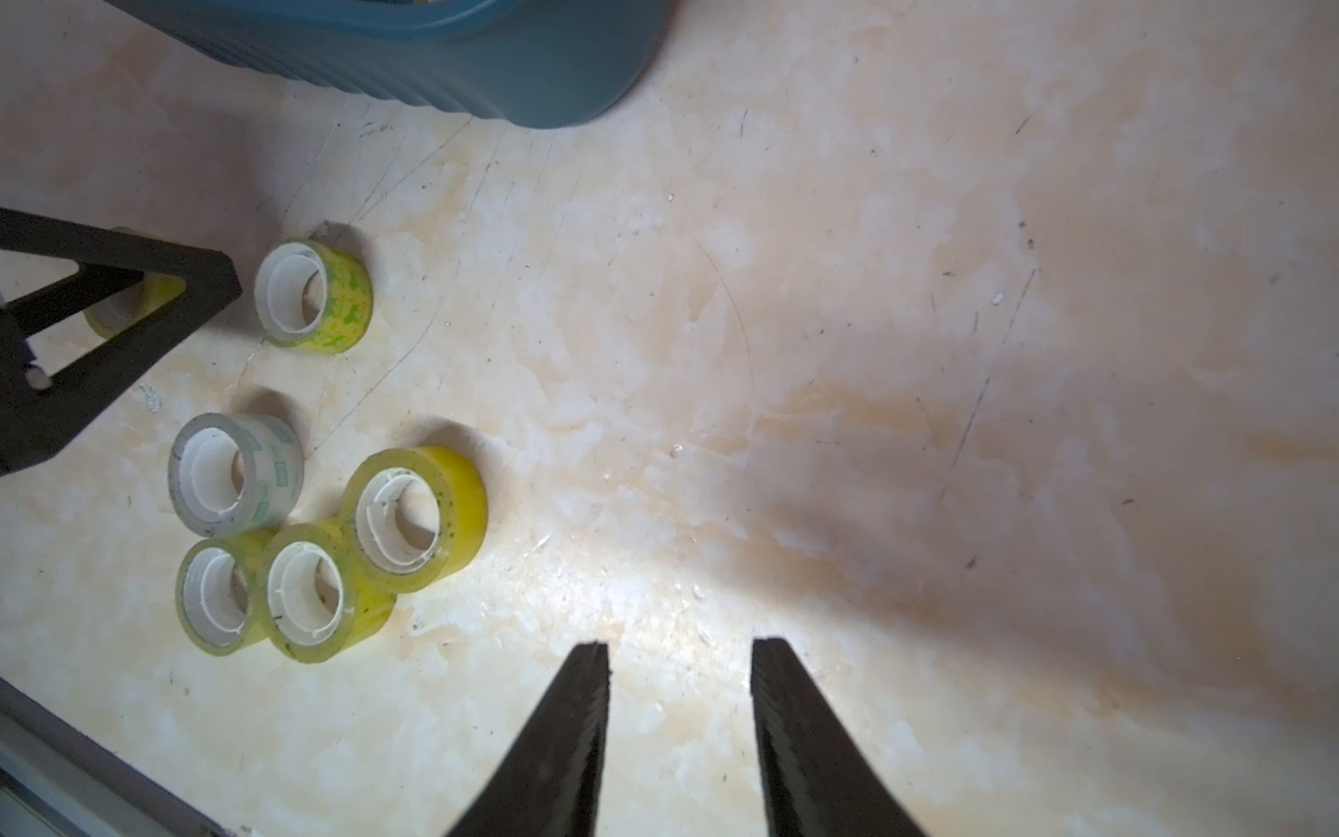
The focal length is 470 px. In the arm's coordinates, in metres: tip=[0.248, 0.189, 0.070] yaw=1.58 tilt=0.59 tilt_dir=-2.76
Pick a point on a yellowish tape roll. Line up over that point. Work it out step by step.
Yellowish tape roll: pixel (402, 565)
Where the gripper would land: (716, 592)
Error right in the picture ≈ -0.112 m
Error up in the picture ≈ 0.005 m
Picture right, in the arm's axes = (cos(yaw), sin(yaw)) = (cos(1.58), sin(1.58)) = (-0.009, 1.000)
Picture up, in the arm's axes = (-sin(yaw), cos(yaw)) = (-1.000, -0.009)
Move = error right × picture right + error up × picture up = -0.112 × (-0.009, 1.000) + 0.005 × (-1.000, -0.009) = (-0.004, -0.112) m
New position = tip + move = (0.248, 0.189) + (-0.004, -0.112) = (0.244, 0.077) m
Distance to move = √((-0.004)² + (-0.112)²) = 0.112 m
Already lined up (within 0.02 m)? 0.112 ≥ 0.02, so no
